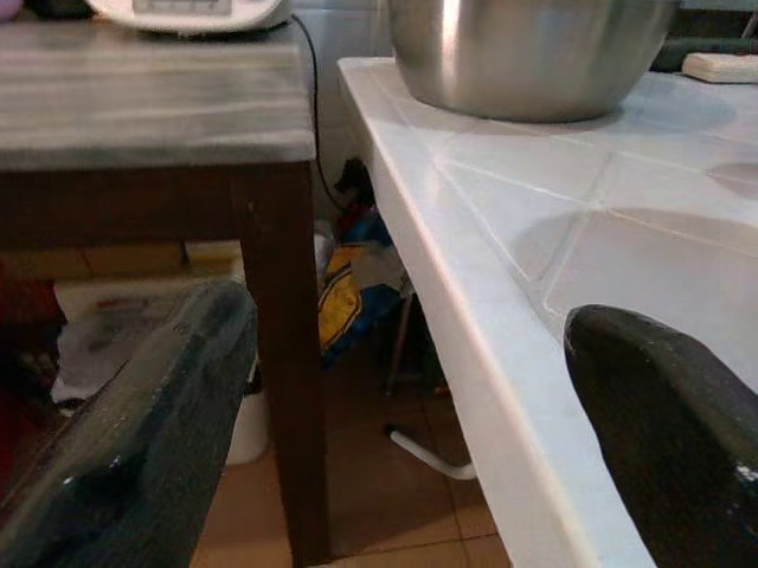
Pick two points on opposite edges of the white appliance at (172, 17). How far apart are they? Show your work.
True size ≈ 23.0 cm
Opposite edges: (107, 17), (288, 17)
Size in pixels = 288 - 107 = 181 px
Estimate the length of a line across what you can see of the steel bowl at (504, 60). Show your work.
True size ≈ 21.1 cm
Opposite edges: (397, 60), (651, 60)
Size in pixels = 651 - 397 = 254 px
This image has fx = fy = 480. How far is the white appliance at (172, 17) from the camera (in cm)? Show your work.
Distance = focal length * true size / size in pixels = 480 * 23.0 / 181 = 61.0 cm
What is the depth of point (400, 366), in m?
1.05
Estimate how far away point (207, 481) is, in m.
0.08
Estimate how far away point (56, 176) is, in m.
0.32
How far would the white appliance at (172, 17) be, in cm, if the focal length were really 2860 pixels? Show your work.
Distance = focal length * true size / size in pixels = 2860 * 23.0 / 181 = 363.4 cm
